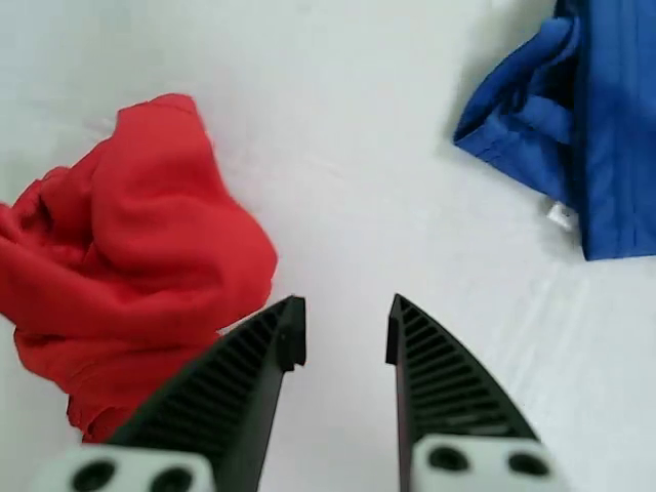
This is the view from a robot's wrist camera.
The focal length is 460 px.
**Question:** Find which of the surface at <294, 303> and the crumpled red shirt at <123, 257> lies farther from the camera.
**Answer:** The crumpled red shirt at <123, 257>.

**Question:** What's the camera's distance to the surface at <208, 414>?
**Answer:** Approximately 0.089 metres.

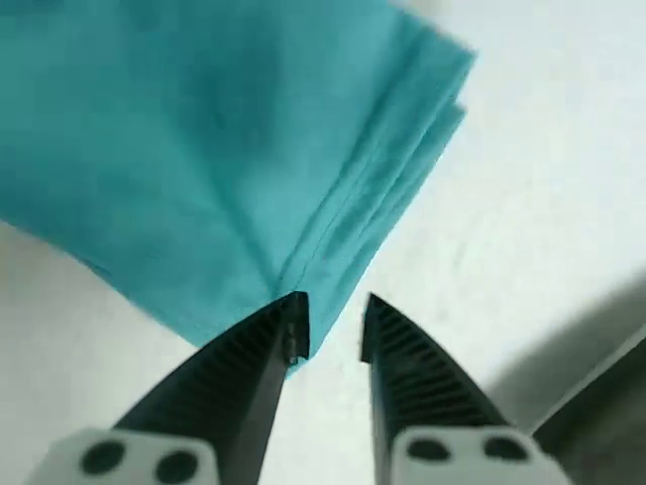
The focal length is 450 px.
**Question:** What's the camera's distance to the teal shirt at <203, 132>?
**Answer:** Approximately 0.188 metres.

